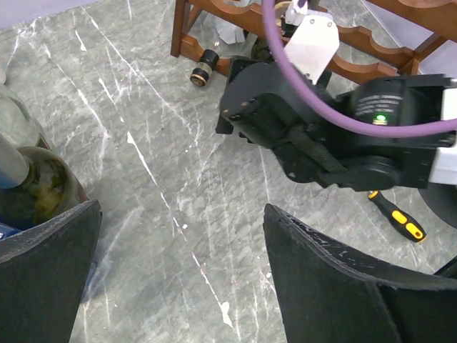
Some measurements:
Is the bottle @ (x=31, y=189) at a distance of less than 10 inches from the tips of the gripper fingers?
yes

